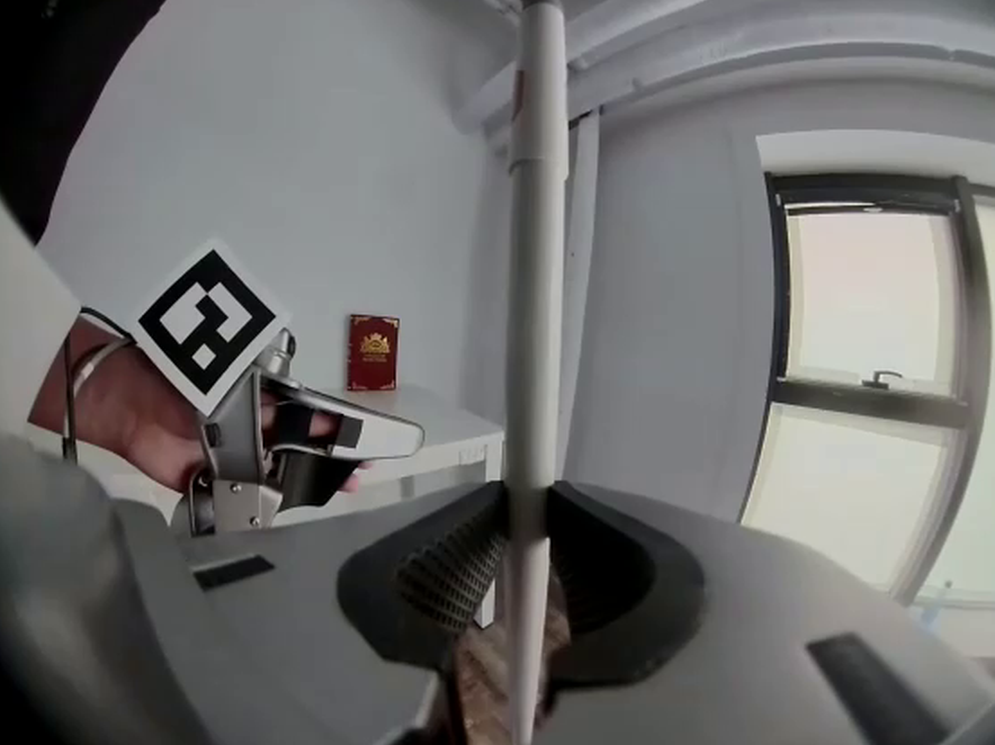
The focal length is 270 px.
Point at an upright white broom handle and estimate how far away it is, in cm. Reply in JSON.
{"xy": [535, 258], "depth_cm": 9.4}
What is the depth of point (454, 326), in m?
1.189
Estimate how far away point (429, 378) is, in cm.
112.6
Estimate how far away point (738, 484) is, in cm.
70.4
